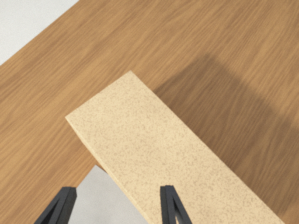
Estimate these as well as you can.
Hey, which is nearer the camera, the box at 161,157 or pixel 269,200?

The box at 161,157

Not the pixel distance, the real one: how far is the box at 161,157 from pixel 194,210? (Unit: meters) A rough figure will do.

0.06 meters

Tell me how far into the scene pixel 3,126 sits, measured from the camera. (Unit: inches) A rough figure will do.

14 inches

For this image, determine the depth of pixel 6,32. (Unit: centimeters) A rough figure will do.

141 centimeters

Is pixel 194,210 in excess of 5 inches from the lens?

Yes

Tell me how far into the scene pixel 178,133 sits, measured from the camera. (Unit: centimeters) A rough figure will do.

26 centimeters

